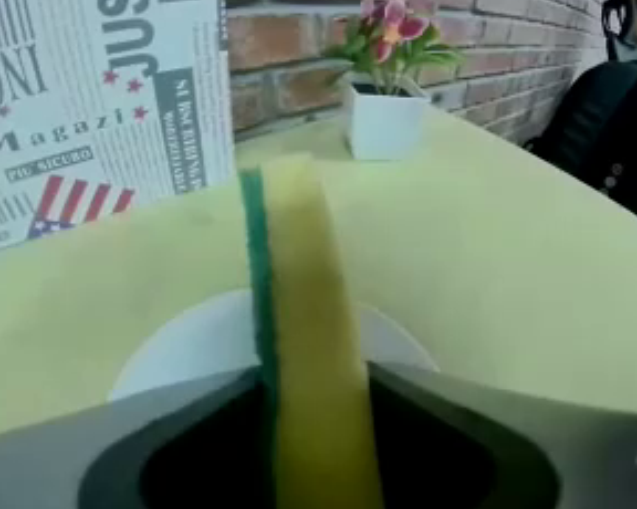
The actual distance between point (529, 171) and point (284, 260) is close to thirty-two centimetres.
Seen from the camera, point (408, 352) lies at a depth of sixteen centimetres.
Relative to the camera, point (529, 171) sits at a depth of thirty-two centimetres.
The estimated depth of point (284, 260) from the camera is twelve centimetres.
